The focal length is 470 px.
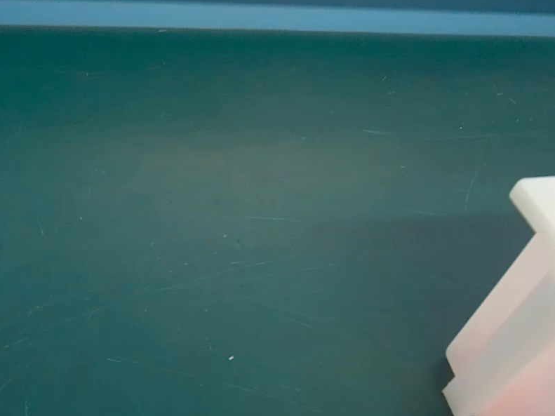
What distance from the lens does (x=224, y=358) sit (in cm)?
18.4

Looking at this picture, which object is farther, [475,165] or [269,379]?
[475,165]

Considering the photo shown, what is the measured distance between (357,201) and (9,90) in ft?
0.720

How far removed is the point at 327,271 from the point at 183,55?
194 mm

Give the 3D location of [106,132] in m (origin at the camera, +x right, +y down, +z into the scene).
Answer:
(-0.101, -0.040, 0.275)

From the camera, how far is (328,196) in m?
0.266

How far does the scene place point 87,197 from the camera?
0.772 feet

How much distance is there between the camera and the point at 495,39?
426 mm

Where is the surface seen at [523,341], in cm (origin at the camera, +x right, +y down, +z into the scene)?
(7.3, 3.9, 15.2)

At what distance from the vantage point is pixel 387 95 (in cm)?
34.7

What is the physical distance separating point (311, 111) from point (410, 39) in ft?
0.428

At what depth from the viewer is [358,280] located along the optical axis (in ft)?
0.742

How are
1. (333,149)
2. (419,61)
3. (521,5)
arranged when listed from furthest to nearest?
(521,5), (419,61), (333,149)

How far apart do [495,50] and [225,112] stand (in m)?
0.225

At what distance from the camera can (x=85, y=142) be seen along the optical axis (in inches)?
10.46

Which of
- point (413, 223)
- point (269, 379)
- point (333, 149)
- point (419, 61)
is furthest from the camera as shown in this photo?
point (419, 61)

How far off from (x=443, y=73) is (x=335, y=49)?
0.077 metres

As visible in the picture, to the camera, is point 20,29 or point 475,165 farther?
point 20,29

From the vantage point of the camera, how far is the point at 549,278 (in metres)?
0.144

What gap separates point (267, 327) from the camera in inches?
7.83

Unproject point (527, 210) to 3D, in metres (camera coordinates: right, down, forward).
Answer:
(0.071, 0.003, 0.154)

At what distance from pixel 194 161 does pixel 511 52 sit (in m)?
0.273

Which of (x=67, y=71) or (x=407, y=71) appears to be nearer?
(x=67, y=71)
